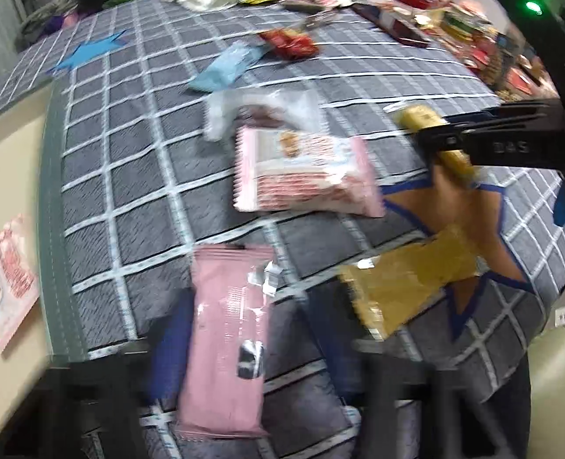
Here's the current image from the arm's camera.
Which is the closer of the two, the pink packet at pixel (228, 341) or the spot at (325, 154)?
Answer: I'd say the pink packet at pixel (228, 341).
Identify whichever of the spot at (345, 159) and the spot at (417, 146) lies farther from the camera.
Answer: The spot at (417, 146) is the more distant one.
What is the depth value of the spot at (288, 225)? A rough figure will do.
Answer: Somewhere near 13 cm.
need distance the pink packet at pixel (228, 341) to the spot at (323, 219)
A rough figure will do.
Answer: That's roughly 8 cm.
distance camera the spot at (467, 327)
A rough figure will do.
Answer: Roughly 12 cm from the viewpoint.
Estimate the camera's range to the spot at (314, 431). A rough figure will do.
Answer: Maybe 9 cm.
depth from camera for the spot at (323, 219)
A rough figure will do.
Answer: About 14 cm from the camera.
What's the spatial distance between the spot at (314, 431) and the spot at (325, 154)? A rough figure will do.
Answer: It comes to 14 cm.
